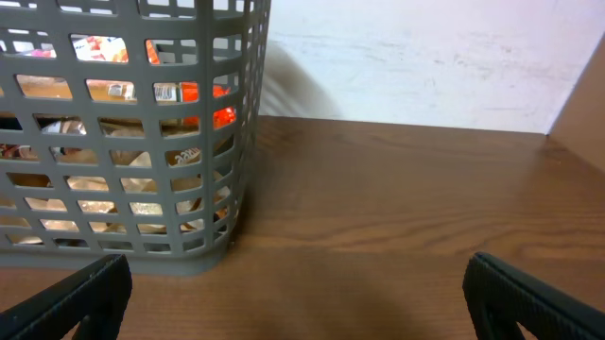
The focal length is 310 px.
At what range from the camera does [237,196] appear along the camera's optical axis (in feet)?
0.966

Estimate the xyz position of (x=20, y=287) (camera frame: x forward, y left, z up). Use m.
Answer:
(0.265, 0.243, -0.103)

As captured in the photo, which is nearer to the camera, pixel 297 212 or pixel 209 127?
pixel 209 127

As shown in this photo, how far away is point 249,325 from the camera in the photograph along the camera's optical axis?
0.831 feet

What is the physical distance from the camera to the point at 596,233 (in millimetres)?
385

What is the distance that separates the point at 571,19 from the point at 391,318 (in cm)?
61.0

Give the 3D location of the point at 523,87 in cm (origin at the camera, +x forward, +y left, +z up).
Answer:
(59.2, -43.6, 15.9)

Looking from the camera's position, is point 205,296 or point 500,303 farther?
point 205,296

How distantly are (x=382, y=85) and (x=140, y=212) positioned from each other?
0.493 m

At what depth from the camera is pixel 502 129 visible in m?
0.641

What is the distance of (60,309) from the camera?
6.6 centimetres

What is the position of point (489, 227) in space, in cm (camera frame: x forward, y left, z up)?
(38.0, -23.6, -7.3)

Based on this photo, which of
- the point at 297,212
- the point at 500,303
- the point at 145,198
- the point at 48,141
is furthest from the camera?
the point at 297,212

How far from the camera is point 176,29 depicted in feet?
0.494

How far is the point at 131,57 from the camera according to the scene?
15.4 centimetres

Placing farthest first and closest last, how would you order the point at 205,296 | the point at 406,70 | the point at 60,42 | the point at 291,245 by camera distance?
the point at 406,70, the point at 291,245, the point at 205,296, the point at 60,42

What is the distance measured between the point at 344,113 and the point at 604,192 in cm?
43.4

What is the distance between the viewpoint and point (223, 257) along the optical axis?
0.311 metres

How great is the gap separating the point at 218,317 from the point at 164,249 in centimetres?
7.4

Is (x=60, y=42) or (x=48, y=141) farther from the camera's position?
(x=48, y=141)

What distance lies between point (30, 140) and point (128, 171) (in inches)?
2.22

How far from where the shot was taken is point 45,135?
0.182 m

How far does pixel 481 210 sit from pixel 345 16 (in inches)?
14.80
